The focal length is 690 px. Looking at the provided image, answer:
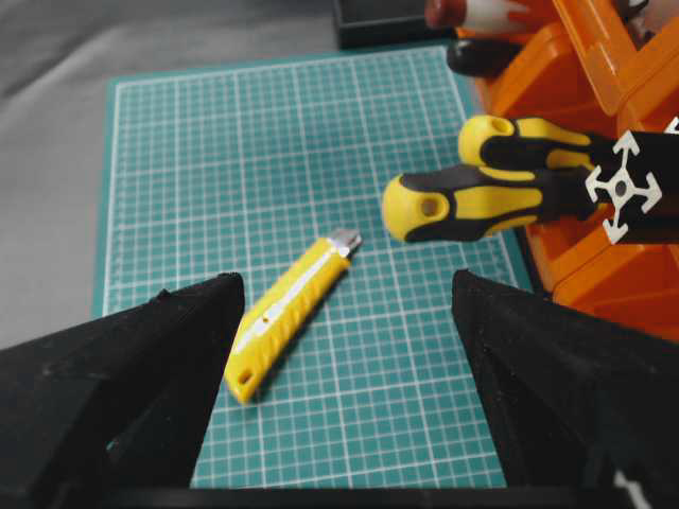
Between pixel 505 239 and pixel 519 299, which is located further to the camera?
pixel 505 239

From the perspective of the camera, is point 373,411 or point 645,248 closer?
point 645,248

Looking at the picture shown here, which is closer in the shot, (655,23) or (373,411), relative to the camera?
(655,23)

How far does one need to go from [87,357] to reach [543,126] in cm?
25.1

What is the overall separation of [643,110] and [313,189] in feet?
0.996

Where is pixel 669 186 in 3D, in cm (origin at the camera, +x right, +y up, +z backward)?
(7.7, 1.8, -15.8)

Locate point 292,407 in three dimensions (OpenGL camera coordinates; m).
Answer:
(-0.026, -0.085, -0.408)

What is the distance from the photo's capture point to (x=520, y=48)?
13.85 inches

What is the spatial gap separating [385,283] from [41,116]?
0.300 meters

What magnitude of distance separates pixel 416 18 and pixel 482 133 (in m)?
0.284

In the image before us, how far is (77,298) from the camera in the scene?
45.1 cm

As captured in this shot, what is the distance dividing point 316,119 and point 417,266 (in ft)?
0.475

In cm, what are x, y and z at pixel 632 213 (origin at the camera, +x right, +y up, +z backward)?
(7.1, 1.2, -16.5)

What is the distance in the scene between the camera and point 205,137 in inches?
20.16

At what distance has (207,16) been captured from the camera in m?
0.577

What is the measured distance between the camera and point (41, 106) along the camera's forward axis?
21.08 inches

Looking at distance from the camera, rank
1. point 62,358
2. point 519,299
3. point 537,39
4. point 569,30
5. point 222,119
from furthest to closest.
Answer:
point 222,119
point 537,39
point 569,30
point 519,299
point 62,358

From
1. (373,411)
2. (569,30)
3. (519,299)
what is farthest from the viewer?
(373,411)

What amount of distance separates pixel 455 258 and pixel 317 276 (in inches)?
3.64

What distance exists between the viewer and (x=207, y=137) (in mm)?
512

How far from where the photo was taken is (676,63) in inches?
7.52

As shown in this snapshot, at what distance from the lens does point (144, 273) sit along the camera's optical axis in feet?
1.498

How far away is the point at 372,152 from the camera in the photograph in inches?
19.63
